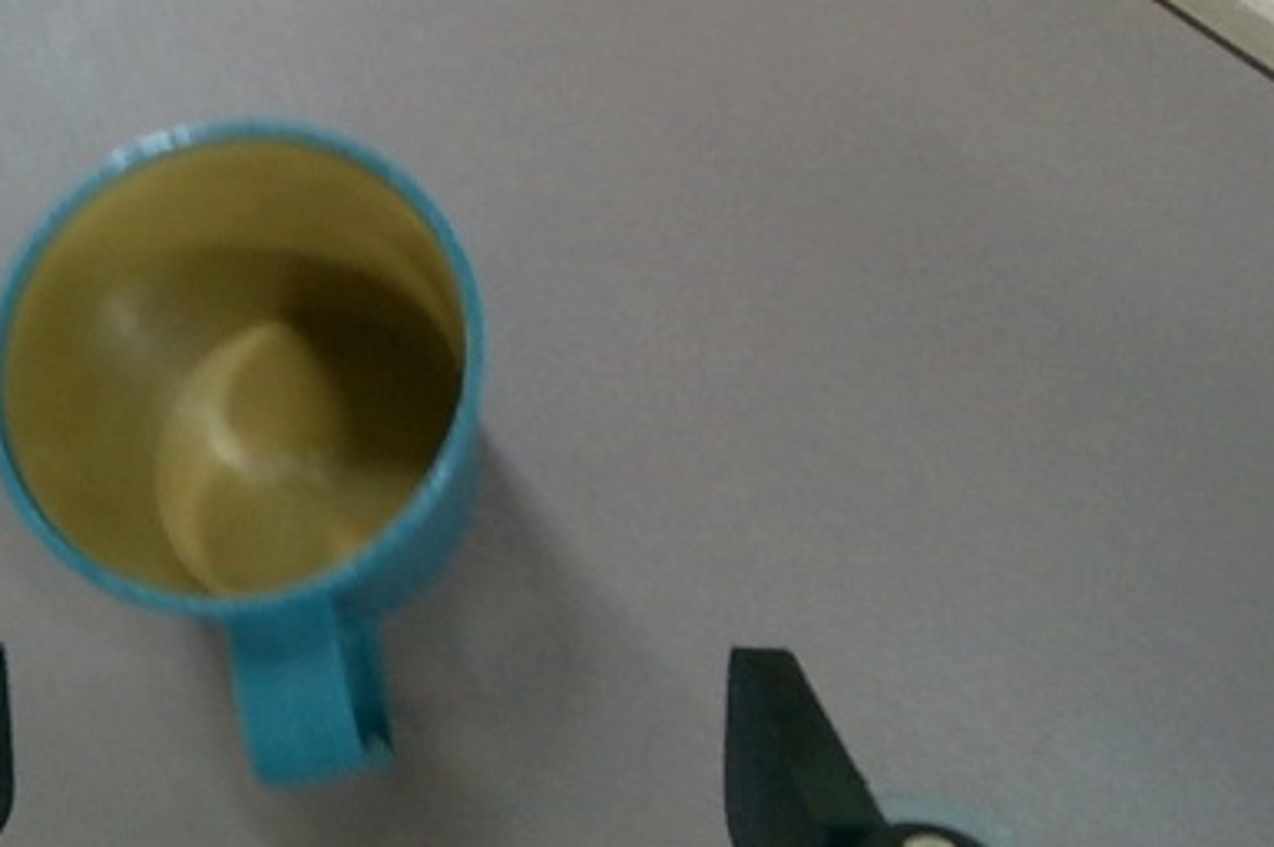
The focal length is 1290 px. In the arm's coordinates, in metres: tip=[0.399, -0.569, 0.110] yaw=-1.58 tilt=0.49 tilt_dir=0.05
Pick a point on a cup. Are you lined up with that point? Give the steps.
Cup: pixel (233, 335)
Going straight down, the gripper lands at: (423, 749)
Gap right in the picture ≈ -0.043 m
Gap up in the picture ≈ 0.091 m
Picture right, in the arm's axes = (cos(yaw), sin(yaw)) = (cos(-1.58), sin(-1.58)) = (-0.009, -1.000)
Picture up, in the arm's axes = (-sin(yaw), cos(yaw)) = (1.000, -0.009)
Move = gap right × picture right + gap up × picture up = -0.043 × (-0.009, -1.000) + 0.091 × (1.000, -0.009) = (0.091, 0.042) m
Goal = tip + move = (0.399, -0.569) + (0.091, 0.042) = (0.490, -0.527) m
Length of the move = √(0.091² + 0.042²) = 0.100 m
Lined up (within 0.02 m)? 0.100 ≥ 0.02, so no
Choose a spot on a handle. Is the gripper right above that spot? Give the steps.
Handle: pixel (309, 666)
Going straight down, the gripper lands at: (423, 749)
Gap right in the picture ≈ -0.012 m
Gap up in the picture ≈ 0.010 m
Picture right, in the arm's axes = (cos(yaw), sin(yaw)) = (cos(-1.58), sin(-1.58)) = (-0.009, -1.000)
Picture up, in the arm's axes = (-sin(yaw), cos(yaw)) = (1.000, -0.009)
Move = gap right × picture right + gap up × picture up = -0.012 × (-0.009, -1.000) + 0.010 × (1.000, -0.009) = (0.010, 0.012) m
Goal = tip + move = (0.399, -0.569) + (0.010, 0.012) = (0.409, -0.557) m
Length of the move = √(0.010² + 0.012²) = 0.016 m
Lined up (within 0.02 m)? 0.016 < 0.02, so yes
